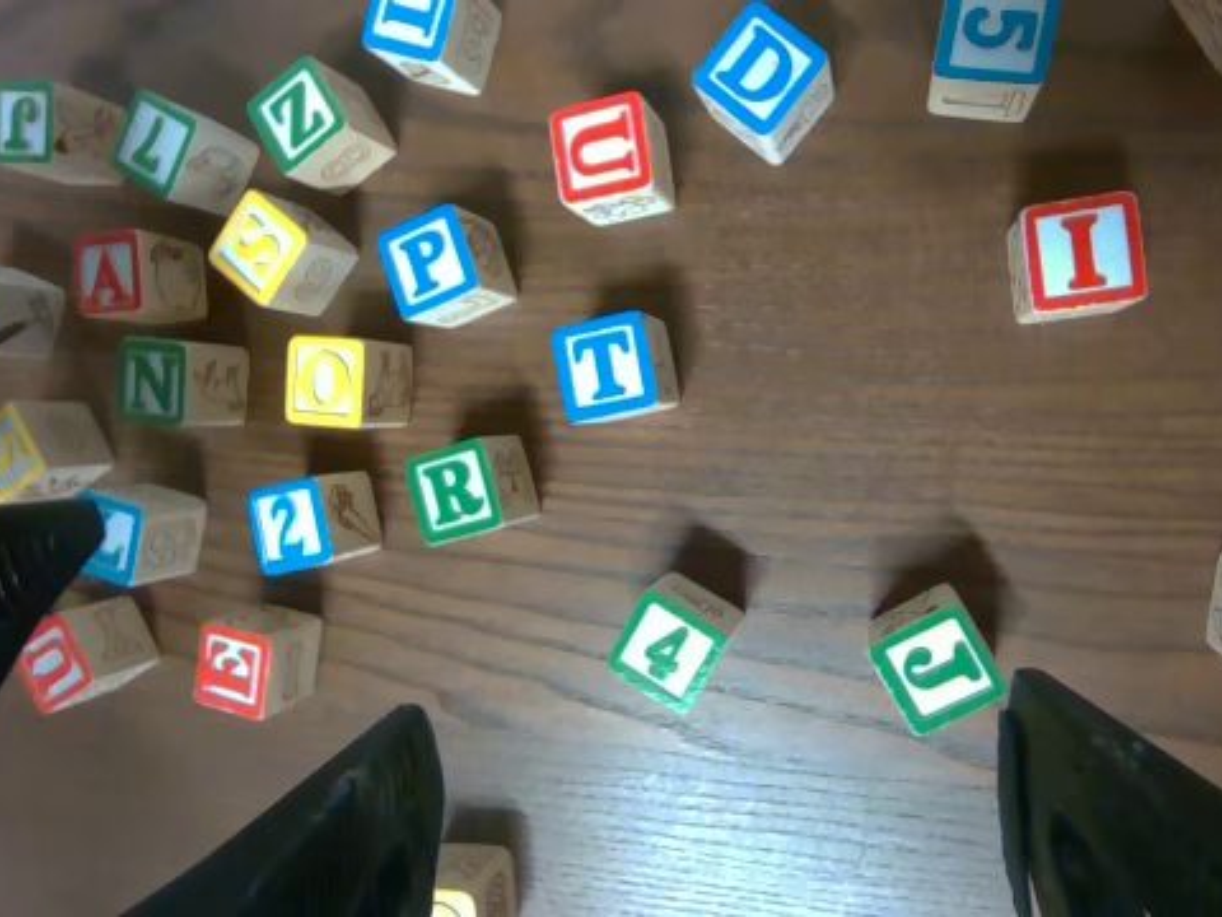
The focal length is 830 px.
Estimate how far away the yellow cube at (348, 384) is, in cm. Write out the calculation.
Actual size ≈ 2.9 cm
Edges: (348, 340), (348, 426)
Size in the image = 426 − 340 = 86 px
Distance = focal length × actual size / size in the image = 830 × 2.9 / 86 = 28.0 cm
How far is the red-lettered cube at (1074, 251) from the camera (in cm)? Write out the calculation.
Actual size ≈ 3.1 cm
Edges: (1068, 202), (1084, 315)
Size in the image = √((1084 − 1068)² + (315 − 202)²) = 114 px
Distance = focal length × actual size / size in the image = 830 × 3.1 / 114 = 22.6 cm
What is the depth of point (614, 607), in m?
0.291
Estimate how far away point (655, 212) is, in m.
0.279
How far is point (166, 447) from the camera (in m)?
0.330
